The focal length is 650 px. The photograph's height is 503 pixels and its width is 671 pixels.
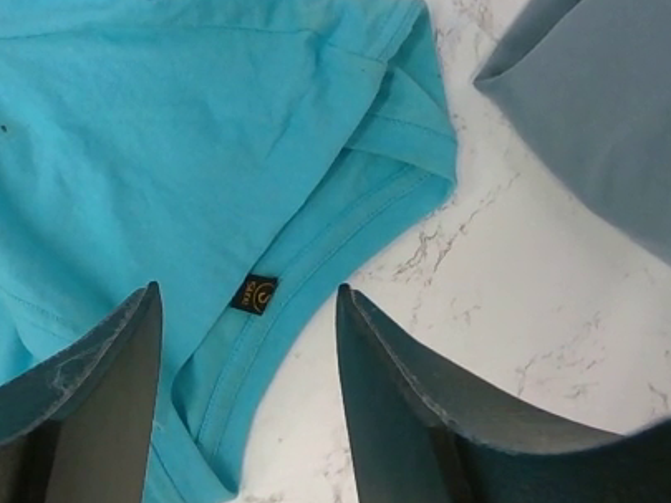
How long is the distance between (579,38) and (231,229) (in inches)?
6.21

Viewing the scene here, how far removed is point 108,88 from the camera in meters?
0.251

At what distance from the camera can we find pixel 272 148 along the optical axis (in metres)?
0.268

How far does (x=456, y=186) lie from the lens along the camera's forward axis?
29.1 centimetres

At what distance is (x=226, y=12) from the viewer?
25.6 cm

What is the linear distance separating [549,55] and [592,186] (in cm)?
5.7

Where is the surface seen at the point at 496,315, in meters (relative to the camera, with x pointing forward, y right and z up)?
(0.303, 0.071, -0.028)

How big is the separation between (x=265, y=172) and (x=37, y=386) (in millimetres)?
189

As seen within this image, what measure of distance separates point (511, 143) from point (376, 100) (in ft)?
0.214

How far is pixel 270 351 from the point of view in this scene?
0.281 metres

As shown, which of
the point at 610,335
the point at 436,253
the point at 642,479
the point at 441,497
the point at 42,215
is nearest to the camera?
the point at 642,479

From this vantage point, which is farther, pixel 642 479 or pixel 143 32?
pixel 143 32

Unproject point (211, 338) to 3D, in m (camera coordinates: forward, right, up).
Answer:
(0.275, -0.053, -0.037)

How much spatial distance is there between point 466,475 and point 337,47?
22.9 centimetres

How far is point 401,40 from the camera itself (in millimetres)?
264

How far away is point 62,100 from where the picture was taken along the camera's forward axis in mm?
248

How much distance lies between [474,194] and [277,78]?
10.1 centimetres

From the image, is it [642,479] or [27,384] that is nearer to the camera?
[642,479]

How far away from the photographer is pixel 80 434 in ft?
0.262

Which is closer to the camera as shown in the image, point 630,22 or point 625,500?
point 625,500

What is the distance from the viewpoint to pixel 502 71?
282 millimetres

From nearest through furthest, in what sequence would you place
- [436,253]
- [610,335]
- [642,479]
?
[642,479] → [436,253] → [610,335]

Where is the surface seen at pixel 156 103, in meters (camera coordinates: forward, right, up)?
(0.256, -0.073, 0.061)
